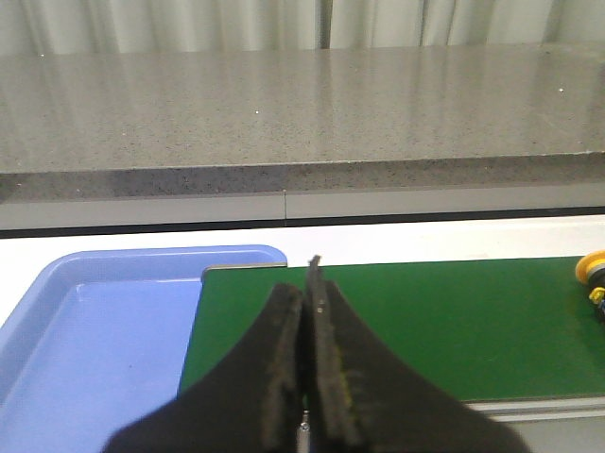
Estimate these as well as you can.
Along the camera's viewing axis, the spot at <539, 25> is 113.5 cm out.
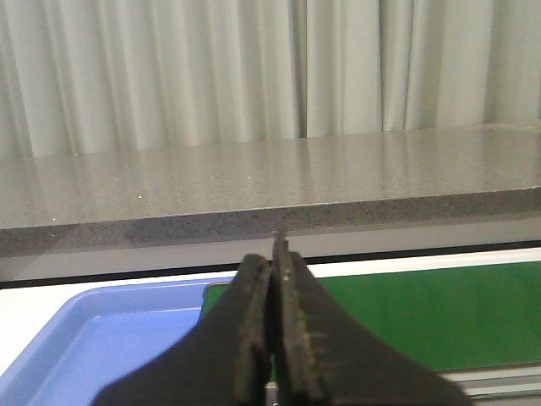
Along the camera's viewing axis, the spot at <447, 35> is 106.9 cm out.
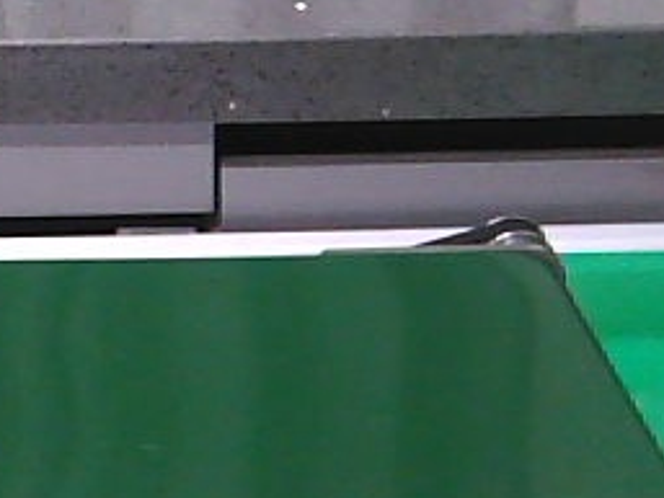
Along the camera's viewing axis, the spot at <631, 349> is 51.2 cm out.
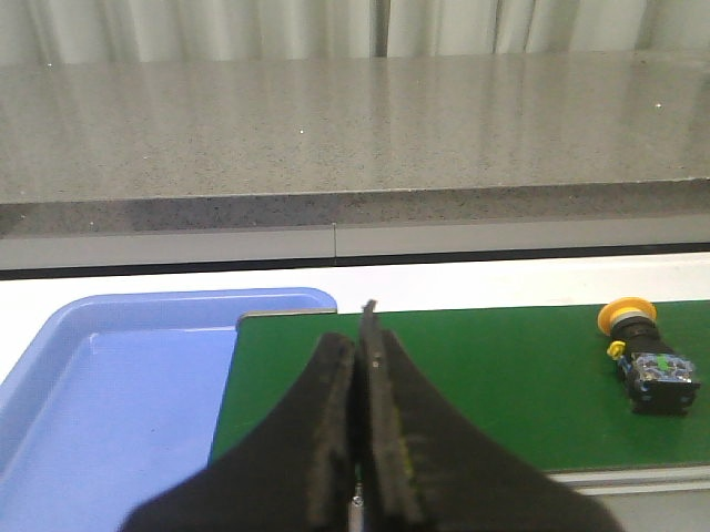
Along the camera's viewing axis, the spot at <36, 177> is 61.2 cm out.
